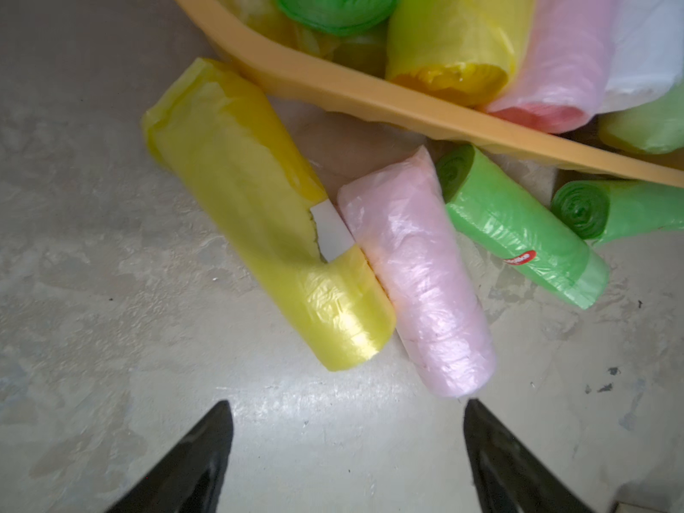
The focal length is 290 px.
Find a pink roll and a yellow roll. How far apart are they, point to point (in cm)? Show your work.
Pink roll: at (419, 275), depth ≈ 14.3 cm
Yellow roll: at (264, 222), depth ≈ 11.5 cm
Difference across the image ≈ 7.2 cm
Depth difference = 14.3 − 11.5 = 2.8 cm
Straight-line distance = √(difference across the image² + depth difference²) = √(7.2² + 2.8²) = 7.7 cm
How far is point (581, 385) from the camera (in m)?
0.269
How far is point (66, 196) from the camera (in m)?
0.129
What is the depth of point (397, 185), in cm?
13.0
